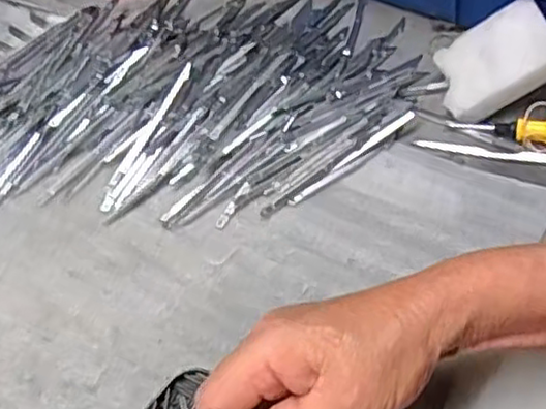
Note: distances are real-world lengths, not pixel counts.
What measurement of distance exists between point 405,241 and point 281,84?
0.495ft

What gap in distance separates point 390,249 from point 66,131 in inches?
9.65

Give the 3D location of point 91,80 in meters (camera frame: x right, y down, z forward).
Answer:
(-0.130, -0.091, 0.552)

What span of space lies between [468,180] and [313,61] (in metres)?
0.152

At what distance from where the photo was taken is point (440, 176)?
474 mm

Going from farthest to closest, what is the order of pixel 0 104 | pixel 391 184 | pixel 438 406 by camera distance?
pixel 0 104 > pixel 391 184 > pixel 438 406

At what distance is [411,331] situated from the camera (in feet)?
0.975

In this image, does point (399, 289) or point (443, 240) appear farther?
point (443, 240)

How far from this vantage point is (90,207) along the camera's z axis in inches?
19.89

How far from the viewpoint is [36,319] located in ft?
1.513

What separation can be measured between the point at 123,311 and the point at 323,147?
16.1cm

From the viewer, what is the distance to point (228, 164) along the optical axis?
0.496 meters

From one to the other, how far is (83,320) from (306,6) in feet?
1.011

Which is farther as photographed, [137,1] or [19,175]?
[137,1]

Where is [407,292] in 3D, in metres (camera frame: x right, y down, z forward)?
(0.057, 0.037, 0.307)

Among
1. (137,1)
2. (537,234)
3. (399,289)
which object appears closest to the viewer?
(399,289)

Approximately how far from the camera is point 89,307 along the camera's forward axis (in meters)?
0.461

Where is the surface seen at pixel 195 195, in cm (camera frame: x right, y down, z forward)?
(-4.9, -0.6, 49.2)

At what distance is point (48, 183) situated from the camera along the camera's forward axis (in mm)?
520

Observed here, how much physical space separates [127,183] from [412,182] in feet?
0.618

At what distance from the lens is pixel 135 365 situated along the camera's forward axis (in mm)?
434

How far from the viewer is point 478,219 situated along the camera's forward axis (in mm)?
443

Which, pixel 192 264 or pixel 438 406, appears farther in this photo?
pixel 192 264
